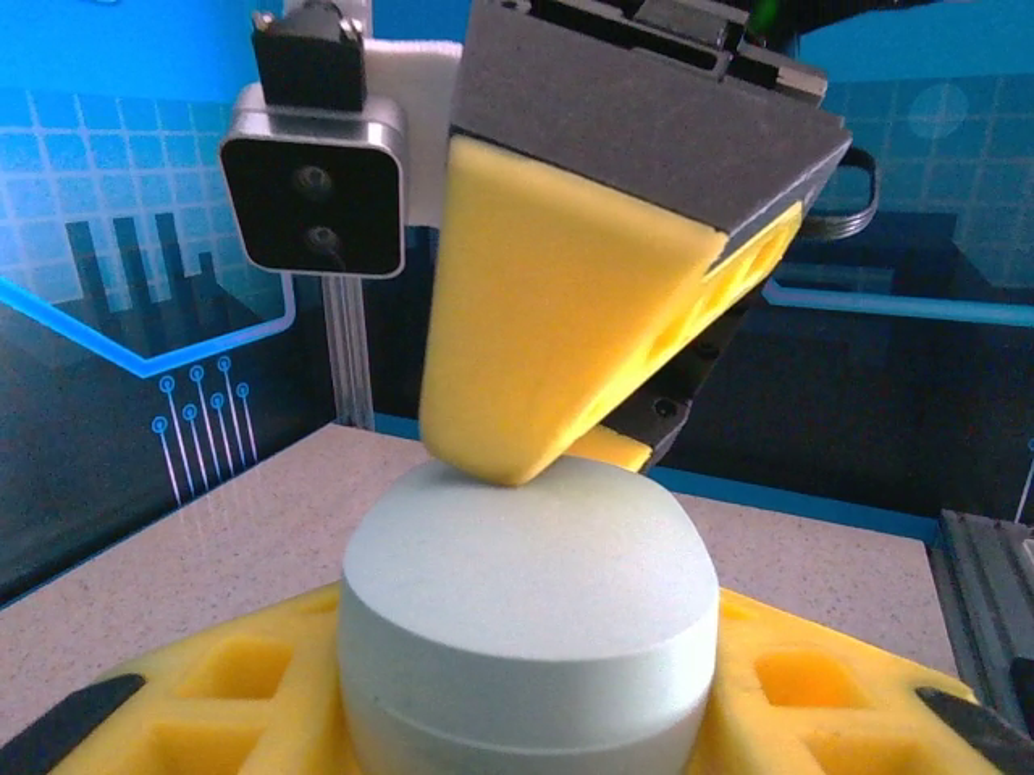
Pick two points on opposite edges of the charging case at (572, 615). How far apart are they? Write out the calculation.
True size ≈ 3.8 cm
Edge pixels: (338, 615), (718, 615)
Size in pixels = 718 - 338 = 380 px
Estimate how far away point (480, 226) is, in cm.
7.1
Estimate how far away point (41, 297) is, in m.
0.536
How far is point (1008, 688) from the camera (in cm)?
42.4
